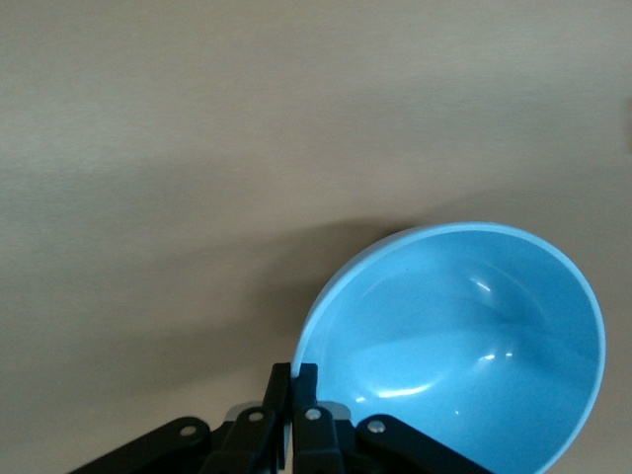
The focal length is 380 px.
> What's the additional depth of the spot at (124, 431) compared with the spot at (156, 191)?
3.3 cm
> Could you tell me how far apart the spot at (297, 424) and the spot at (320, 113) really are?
13.4 cm
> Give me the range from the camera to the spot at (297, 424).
11.3 cm
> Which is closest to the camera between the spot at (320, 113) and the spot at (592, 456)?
the spot at (320, 113)
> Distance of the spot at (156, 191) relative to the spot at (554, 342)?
19.5 cm
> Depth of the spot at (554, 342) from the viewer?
16.8 cm
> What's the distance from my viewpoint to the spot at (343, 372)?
18.7 cm
